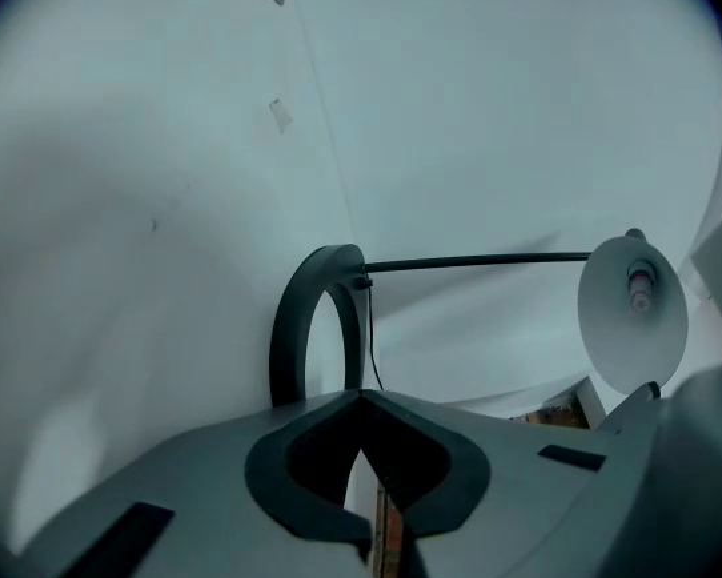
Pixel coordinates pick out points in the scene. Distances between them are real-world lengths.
Euclidean the spot at (393, 243)–the spot at (421, 229) = 51 mm
range the spot at (317, 259) to the spot at (369, 161) = 200 mm
the spot at (420, 361) depth from viewpoint = 474 mm
measured depth of the spot at (393, 243) = 331 mm
